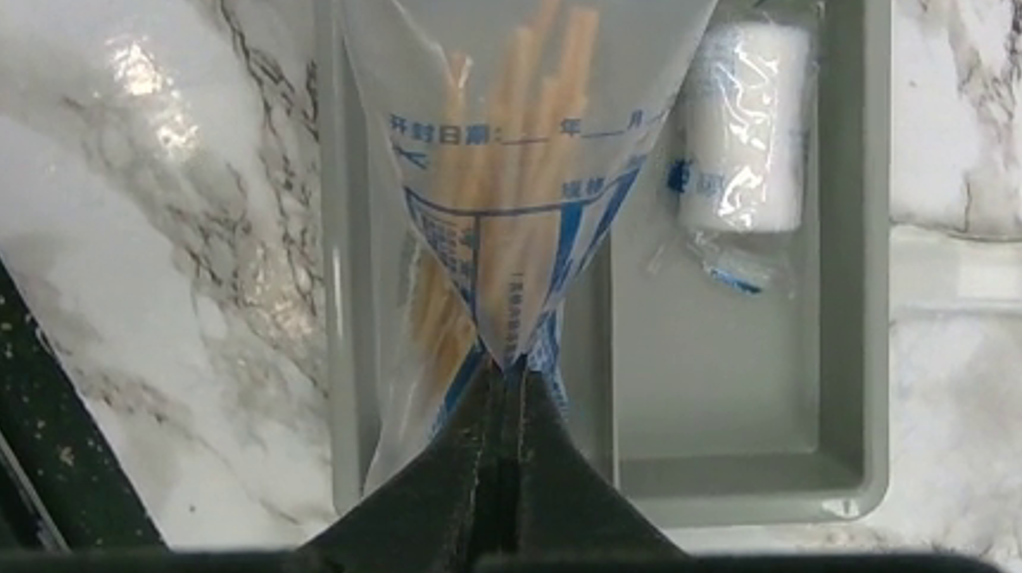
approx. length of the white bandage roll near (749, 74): 5.3 centimetres
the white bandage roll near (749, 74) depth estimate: 23.7 centimetres
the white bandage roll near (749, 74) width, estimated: 3.0 centimetres
